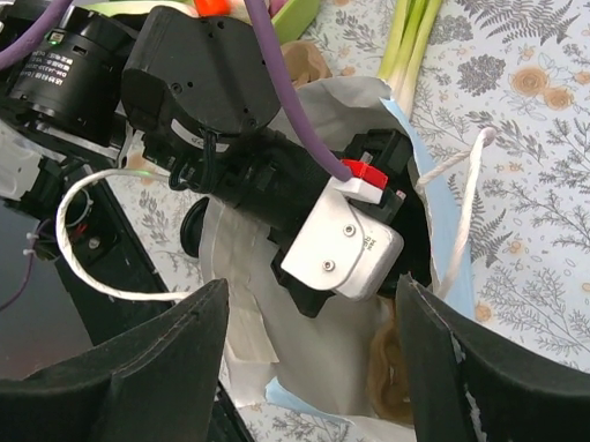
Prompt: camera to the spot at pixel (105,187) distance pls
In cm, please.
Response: About 74.8 cm

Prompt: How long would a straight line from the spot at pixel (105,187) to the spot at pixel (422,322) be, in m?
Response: About 0.722 m

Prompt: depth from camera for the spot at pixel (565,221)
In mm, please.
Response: About 465 mm

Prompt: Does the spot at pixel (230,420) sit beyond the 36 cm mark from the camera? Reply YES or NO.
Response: YES

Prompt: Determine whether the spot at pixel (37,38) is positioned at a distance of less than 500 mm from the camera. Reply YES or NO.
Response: YES

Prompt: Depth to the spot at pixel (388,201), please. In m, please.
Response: About 0.218 m

